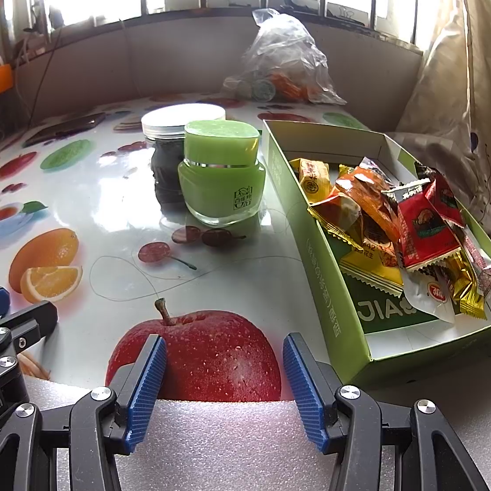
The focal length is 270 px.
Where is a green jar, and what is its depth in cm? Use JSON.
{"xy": [222, 174], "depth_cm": 15.1}
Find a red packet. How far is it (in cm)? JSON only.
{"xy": [427, 240], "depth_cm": 12.7}
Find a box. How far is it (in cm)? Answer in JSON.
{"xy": [415, 353], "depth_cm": 8.2}
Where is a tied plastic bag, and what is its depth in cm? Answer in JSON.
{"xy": [283, 63], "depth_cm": 38.0}
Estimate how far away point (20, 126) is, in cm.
51.7
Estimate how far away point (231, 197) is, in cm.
16.3
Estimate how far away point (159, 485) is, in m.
0.078
